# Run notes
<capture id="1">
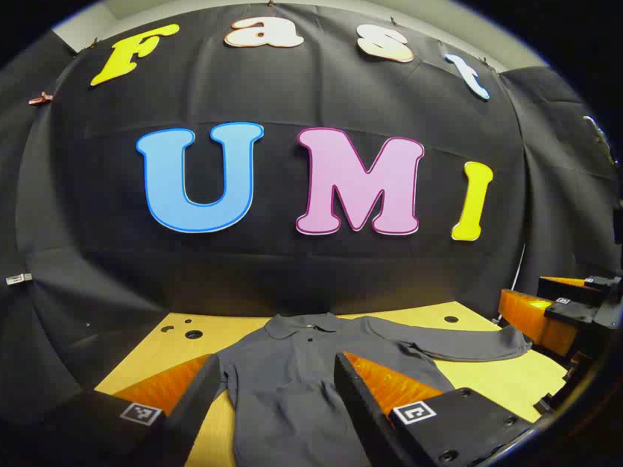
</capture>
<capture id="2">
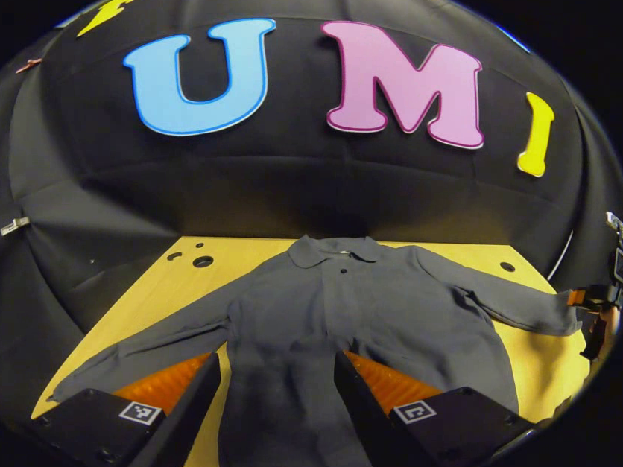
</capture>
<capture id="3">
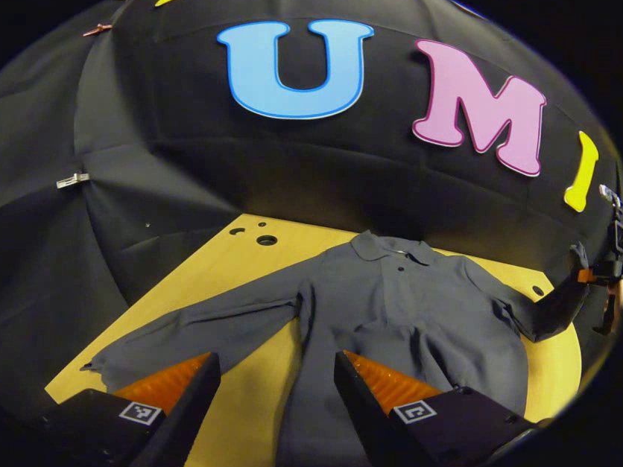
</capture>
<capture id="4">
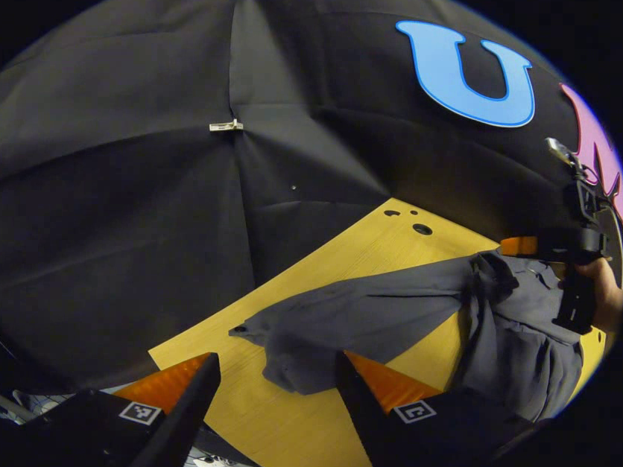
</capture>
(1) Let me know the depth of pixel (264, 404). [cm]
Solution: The camera is separated from pixel (264, 404) by 18.6 cm.
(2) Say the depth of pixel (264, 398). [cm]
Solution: From the viewpoint of this photo, pixel (264, 398) is 19.3 cm away.
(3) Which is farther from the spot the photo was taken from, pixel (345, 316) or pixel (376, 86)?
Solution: Looking at pixel (345, 316) and pixel (376, 86), the one further back is pixel (376, 86).
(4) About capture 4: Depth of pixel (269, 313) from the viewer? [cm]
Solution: Pixel (269, 313) has a depth from the camera of 29.1 cm.
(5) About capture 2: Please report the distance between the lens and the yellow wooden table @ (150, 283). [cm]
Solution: From where the picture was taken, the yellow wooden table @ (150, 283) is about 45.1 cm away.
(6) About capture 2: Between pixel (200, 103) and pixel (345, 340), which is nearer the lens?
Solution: Of pixel (345, 340) and pixel (200, 103), the lower depth value goes to pixel (345, 340).
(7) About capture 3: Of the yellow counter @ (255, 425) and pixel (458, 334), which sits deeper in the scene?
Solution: As for the yellow counter @ (255, 425) and pixel (458, 334), the farther away is pixel (458, 334).
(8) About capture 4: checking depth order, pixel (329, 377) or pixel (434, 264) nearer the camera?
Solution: Comparing pixel (329, 377) with pixel (434, 264), the nearer to the camera is pixel (329, 377).
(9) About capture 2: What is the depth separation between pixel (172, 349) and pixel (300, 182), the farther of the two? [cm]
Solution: Measured from the camera, pixel (300, 182) sits behind pixel (172, 349) by 22.6 cm.
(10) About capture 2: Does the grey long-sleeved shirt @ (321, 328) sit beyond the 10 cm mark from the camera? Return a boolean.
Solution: True
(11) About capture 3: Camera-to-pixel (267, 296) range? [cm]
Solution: Pixel (267, 296) sits 40.1 cm from the camera.
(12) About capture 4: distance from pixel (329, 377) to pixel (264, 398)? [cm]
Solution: The distance from pixel (329, 377) to pixel (264, 398) is 7.8 cm.
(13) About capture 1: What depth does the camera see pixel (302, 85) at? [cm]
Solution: The image puts pixel (302, 85) at a depth of 51.3 cm.
